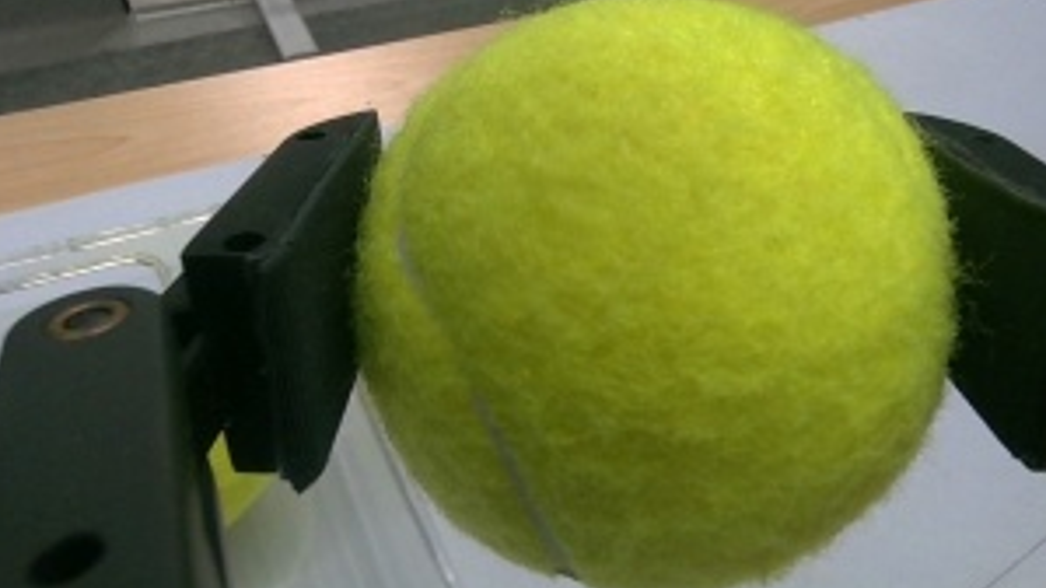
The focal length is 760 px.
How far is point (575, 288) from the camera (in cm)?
7.3
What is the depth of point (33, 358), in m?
0.07
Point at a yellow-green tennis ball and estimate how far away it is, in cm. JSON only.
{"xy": [655, 274], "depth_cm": 7.2}
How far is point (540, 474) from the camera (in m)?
0.08
